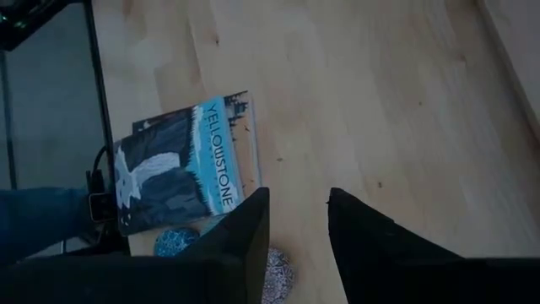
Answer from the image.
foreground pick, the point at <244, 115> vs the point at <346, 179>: point at <346, 179>
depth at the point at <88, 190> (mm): 426
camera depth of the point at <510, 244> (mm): 248
